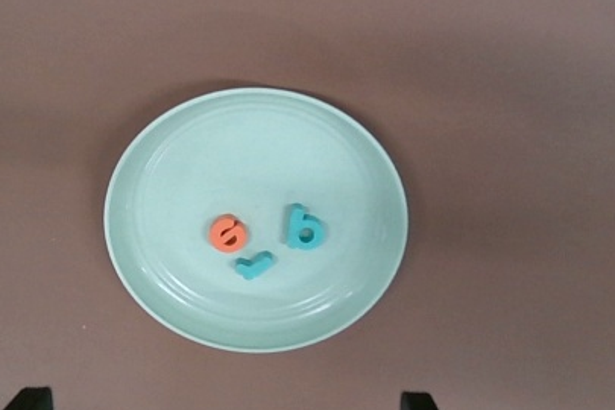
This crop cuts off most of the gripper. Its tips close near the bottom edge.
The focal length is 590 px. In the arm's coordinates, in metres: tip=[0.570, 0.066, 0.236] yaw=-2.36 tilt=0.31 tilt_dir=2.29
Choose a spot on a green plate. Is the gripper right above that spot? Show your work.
Green plate: at (160, 264)
Spot straight below the gripper: (256, 134)
Offset right in the picture ≈ -0.070 m
Offset up in the picture ≈ -0.097 m
Picture right, in the arm's axes = (cos(yaw), sin(yaw)) = (cos(-2.36), sin(-2.36)) = (-0.710, -0.704)
Picture up, in the arm's axes = (-sin(yaw), cos(yaw)) = (0.704, -0.710)
Move = offset right · picture right + offset up · picture up = -0.070 · (-0.710, -0.704) + (-0.097) · (0.704, -0.710) = (-0.019, 0.118) m
New position = tip + move = (0.570, 0.066) + (-0.019, 0.118) = (0.551, 0.184) m
Distance to move = √((-0.019)² + 0.118²) = 0.120 m
Lined up (within 0.02 m)? 0.120 ≥ 0.02, so no
